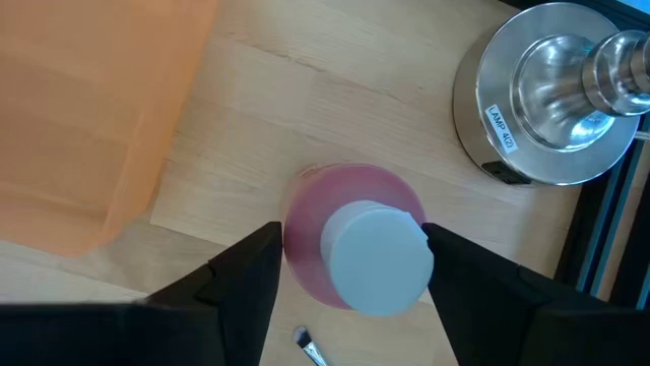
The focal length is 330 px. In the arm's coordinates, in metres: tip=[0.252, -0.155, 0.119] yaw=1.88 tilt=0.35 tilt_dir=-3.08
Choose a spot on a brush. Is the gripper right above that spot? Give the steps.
Brush: at (301, 336)
Going straight down, the gripper lands at: (355, 236)
Error right in the picture ≈ -0.015 m
Error up in the picture ≈ -0.099 m
Picture right, in the arm's axes = (cos(yaw), sin(yaw)) = (cos(1.88), sin(1.88)) = (-0.304, 0.953)
Picture up, in the arm's axes = (-sin(yaw), cos(yaw)) = (-0.953, -0.304)
Move = error right × picture right + error up × picture up = -0.015 × (-0.304, 0.953) + (-0.099) × (-0.953, -0.304) = (0.099, 0.016) m
Target = tip + move = (0.252, -0.155) + (0.099, 0.016) = (0.351, -0.139) m
Length of the move = √(0.099² + 0.016²) = 0.100 m
Lined up (within 0.02 m)? 0.100 ≥ 0.02, so no
